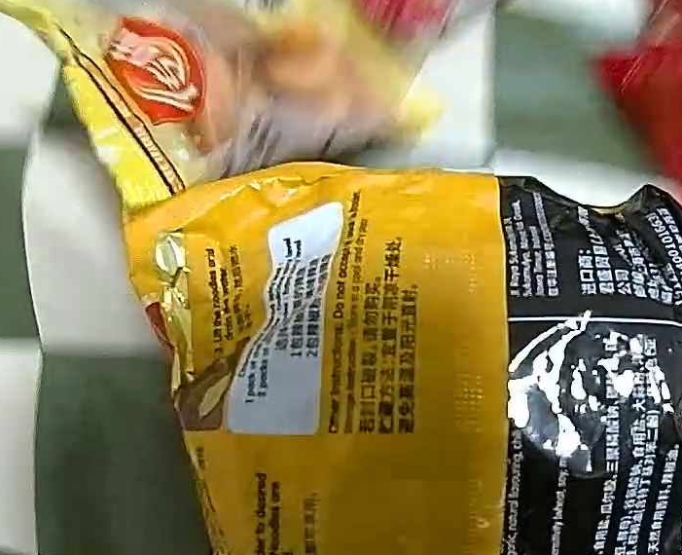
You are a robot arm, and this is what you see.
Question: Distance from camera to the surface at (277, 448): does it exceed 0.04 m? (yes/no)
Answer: yes

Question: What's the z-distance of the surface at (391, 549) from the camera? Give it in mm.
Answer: 76 mm

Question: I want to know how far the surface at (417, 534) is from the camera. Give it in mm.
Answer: 76 mm

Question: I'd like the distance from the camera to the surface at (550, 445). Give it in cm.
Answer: 7.5 cm

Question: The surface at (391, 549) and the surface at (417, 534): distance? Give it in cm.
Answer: 0.4 cm

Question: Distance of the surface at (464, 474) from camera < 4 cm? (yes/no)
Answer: no

